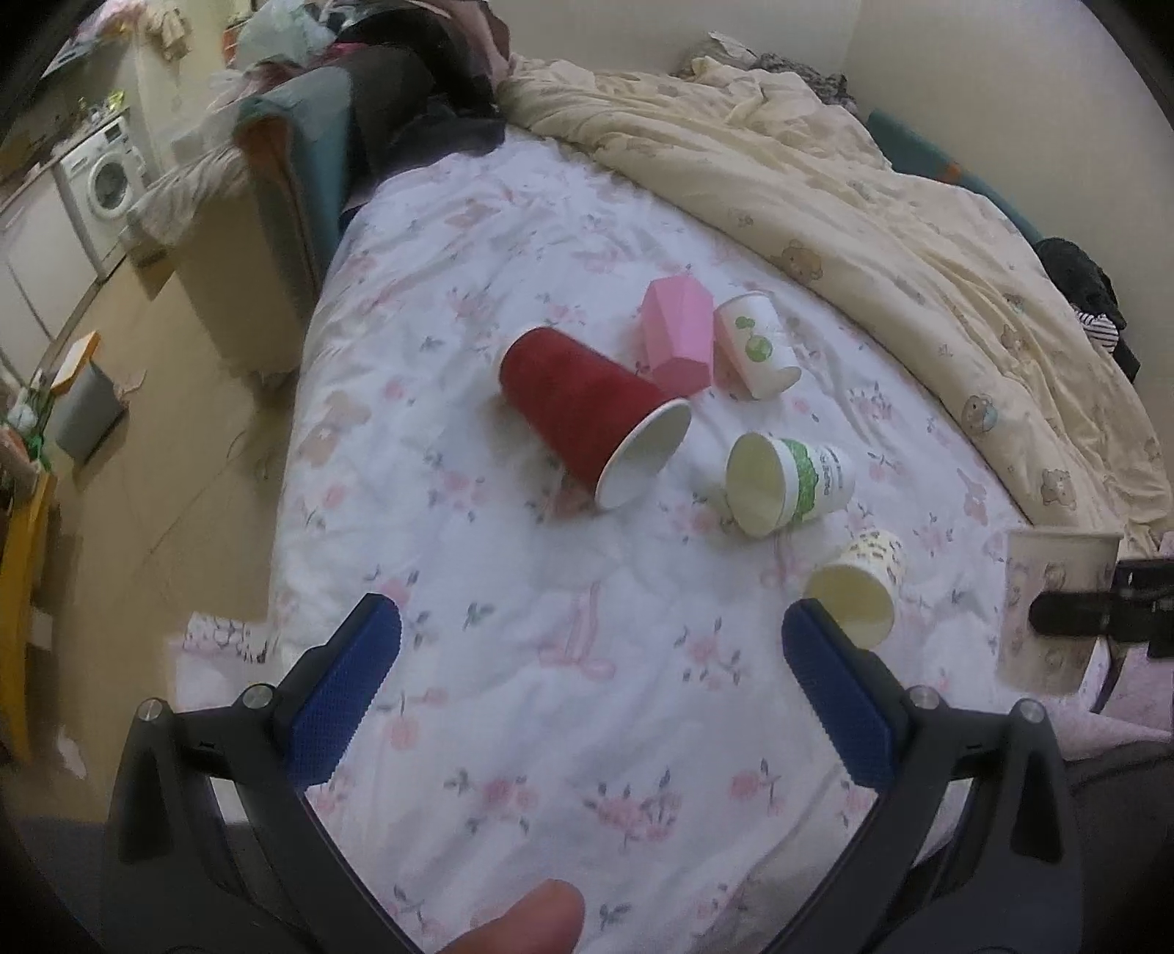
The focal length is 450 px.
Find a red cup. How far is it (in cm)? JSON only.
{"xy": [609, 422], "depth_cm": 25.8}
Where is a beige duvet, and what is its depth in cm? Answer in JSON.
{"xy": [923, 263], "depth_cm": 50.4}
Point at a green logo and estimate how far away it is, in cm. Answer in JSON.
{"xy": [808, 478], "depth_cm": 27.9}
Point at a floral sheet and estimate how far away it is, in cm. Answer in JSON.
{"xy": [588, 710], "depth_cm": 23.5}
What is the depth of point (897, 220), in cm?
59.9
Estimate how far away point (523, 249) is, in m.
0.45
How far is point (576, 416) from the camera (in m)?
0.27
